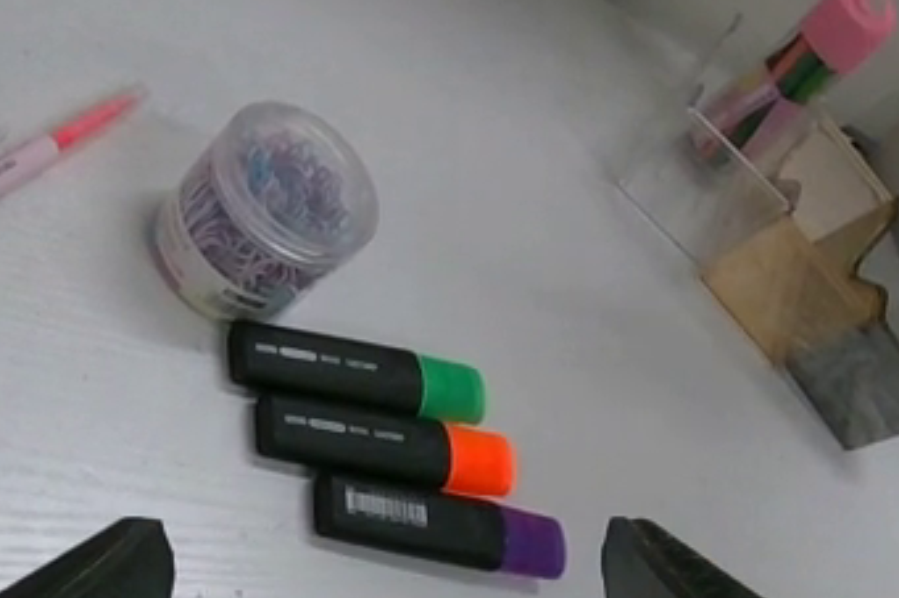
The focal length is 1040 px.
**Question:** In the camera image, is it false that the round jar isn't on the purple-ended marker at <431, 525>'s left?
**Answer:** yes

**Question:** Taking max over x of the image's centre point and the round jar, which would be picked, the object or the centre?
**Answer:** the centre

